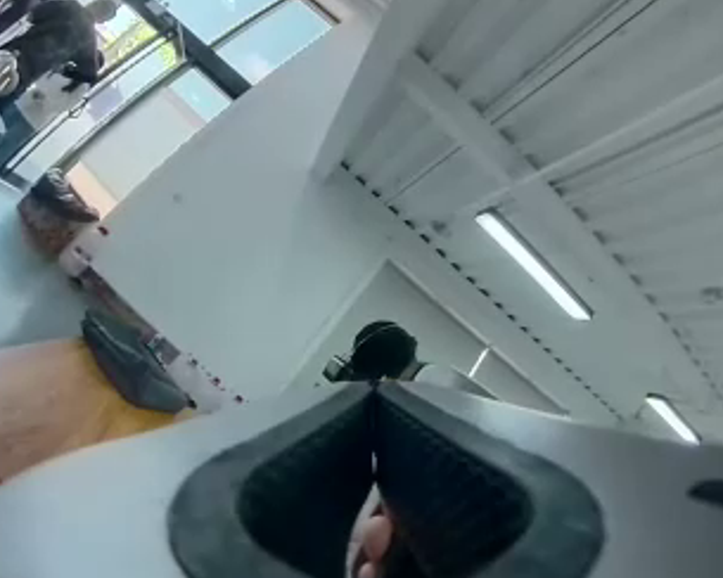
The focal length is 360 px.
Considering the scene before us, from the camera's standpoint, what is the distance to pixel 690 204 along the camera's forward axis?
1546 mm

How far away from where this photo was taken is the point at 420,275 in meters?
4.083

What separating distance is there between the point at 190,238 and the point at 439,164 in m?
2.490

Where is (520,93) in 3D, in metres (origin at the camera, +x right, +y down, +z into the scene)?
(0.905, -1.064, 1.700)

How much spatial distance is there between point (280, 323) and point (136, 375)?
260.4 cm

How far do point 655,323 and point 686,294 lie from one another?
0.440 meters

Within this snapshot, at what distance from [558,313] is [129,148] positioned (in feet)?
16.376

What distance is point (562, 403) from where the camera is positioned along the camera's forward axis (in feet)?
15.455

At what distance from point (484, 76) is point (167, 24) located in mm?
3968

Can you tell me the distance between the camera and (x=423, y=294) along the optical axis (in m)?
4.194

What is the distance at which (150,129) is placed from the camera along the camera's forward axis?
11.262ft

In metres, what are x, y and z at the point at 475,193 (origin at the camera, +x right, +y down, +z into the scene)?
(0.929, -0.756, 2.750)

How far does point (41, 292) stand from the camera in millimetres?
2821

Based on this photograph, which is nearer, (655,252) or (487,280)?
(655,252)

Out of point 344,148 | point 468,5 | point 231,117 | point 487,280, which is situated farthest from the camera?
point 487,280

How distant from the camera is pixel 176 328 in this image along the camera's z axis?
3.379 meters

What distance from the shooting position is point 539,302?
3.604 metres

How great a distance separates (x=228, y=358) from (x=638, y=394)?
472.1 centimetres

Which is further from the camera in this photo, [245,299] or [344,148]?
[245,299]

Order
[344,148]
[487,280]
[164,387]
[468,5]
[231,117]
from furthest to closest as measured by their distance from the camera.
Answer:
[487,280] → [231,117] → [344,148] → [468,5] → [164,387]

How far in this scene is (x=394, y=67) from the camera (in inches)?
72.86

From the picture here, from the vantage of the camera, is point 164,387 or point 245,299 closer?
point 164,387

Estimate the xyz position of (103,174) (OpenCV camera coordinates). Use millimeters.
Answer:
(-2838, -1122, 3286)
